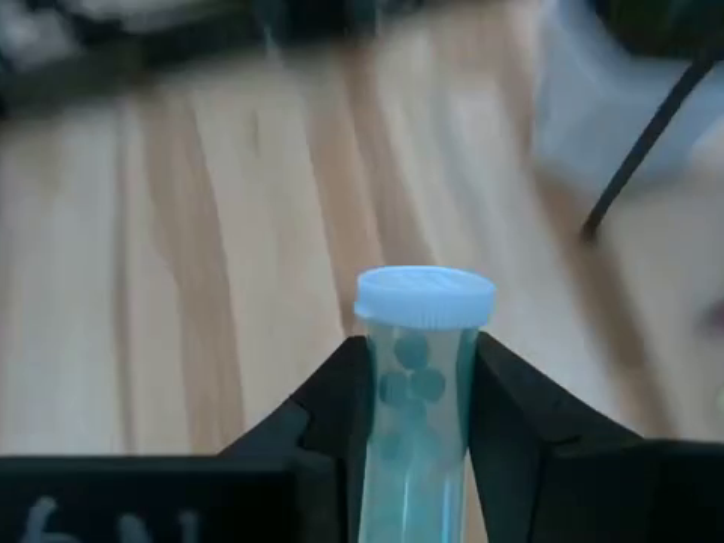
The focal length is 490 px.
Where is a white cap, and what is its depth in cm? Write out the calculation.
Pixel: (412, 296)
Endpoints: (358, 298), (493, 298)
Span in pixels = 493 - 358 = 135 px
Real span ~ 2.8 cm
Depth = focal length * real span / span in pixels = 490 * 2.8 / 135 = 10.2 cm
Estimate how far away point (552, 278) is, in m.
0.369
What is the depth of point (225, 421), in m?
0.370
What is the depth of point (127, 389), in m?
0.389
